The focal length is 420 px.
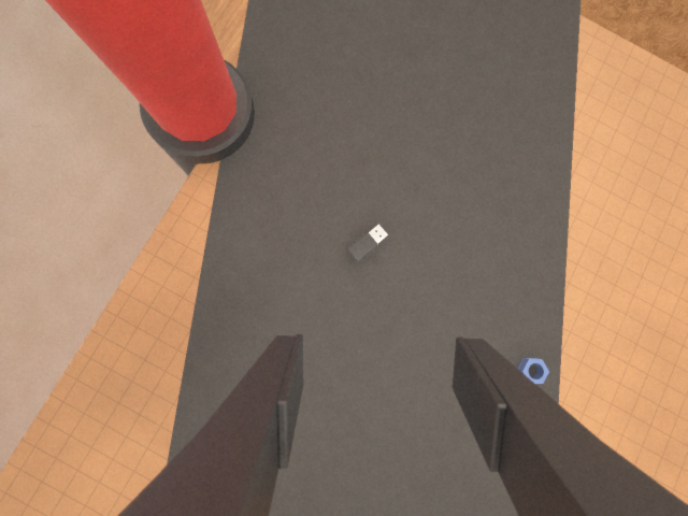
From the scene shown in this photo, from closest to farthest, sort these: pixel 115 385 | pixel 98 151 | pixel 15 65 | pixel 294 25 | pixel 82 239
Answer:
pixel 115 385
pixel 294 25
pixel 15 65
pixel 98 151
pixel 82 239

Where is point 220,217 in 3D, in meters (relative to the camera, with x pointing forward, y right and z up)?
(0.347, -0.103, 0.034)

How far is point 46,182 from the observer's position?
69.7cm

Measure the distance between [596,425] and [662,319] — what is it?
11.0 cm

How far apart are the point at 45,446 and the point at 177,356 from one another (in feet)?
0.381

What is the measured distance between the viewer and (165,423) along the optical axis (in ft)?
1.066

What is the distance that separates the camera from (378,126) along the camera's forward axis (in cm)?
36.7

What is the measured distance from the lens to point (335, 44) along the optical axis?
1.227ft

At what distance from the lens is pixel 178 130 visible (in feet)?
1.030

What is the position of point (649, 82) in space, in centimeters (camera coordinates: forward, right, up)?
(39.0, 28.6, 16.5)

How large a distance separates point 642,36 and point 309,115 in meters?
0.568

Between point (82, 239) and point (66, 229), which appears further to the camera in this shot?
point (82, 239)

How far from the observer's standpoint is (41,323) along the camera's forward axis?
0.884 metres

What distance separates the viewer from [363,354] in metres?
0.340

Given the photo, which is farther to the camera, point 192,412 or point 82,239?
point 82,239

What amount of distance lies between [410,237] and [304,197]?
3.77 inches

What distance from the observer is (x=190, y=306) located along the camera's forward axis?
1.107 feet
